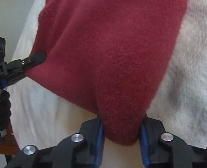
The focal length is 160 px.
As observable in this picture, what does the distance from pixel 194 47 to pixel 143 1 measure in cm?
5.0

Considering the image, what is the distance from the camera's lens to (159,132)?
0.083 metres

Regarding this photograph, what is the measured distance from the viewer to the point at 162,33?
0.300 feet

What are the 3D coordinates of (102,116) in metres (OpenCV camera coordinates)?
(-0.001, 0.021, 0.103)

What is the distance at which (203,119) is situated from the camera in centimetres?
8.9

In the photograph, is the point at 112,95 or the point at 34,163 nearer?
the point at 34,163

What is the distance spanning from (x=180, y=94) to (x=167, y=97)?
1.1cm

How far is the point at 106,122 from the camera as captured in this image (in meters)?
0.100

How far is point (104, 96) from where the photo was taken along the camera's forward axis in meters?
0.102

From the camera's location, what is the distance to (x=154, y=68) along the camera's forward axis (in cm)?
9.3

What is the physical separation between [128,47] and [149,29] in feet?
0.056

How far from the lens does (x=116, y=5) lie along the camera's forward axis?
0.109m

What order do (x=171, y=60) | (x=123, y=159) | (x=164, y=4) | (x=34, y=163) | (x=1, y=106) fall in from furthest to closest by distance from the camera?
(x=1, y=106)
(x=123, y=159)
(x=171, y=60)
(x=164, y=4)
(x=34, y=163)

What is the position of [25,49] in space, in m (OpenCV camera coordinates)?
(-0.299, -0.122, 0.541)

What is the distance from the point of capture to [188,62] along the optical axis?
0.102 meters

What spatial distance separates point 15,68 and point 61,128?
0.121m

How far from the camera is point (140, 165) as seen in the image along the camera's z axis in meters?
0.126

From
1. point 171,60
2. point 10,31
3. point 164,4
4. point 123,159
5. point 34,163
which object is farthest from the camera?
point 10,31

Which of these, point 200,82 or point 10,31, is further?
point 10,31

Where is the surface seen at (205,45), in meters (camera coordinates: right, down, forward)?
(0.072, -0.026, 0.093)

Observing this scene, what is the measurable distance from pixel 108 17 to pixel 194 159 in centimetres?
10.8

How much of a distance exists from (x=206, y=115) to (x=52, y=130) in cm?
26.4

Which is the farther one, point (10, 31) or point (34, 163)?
point (10, 31)
